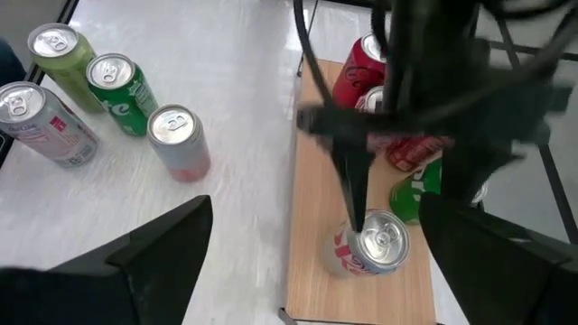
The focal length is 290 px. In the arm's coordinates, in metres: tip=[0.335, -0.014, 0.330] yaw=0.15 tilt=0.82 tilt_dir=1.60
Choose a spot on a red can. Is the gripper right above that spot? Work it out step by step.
Red can: at (359, 60)
Spot straight below the gripper: (264, 281)
Gap right in the image ≈ 0.105 m
Gap up in the image ≈ 0.253 m
Image right, in the arm's axes = (cos(yaw), sin(yaw)) = (cos(0.15), sin(0.15)) = (0.989, 0.149)
Image up, in the arm's axes = (-sin(yaw), cos(yaw)) = (-0.149, 0.989)
Move = gap right × image right + gap up × image up = 0.105 × (0.989, 0.149) + 0.253 × (-0.149, 0.989) = (0.066, 0.266) m
Goal = tip + move = (0.335, -0.014) + (0.066, 0.266) = (0.401, 0.252) m
Distance to move = √(0.066² + 0.266²) = 0.274 m
Lined up (within 0.02 m)? 0.274 ≥ 0.02, so no
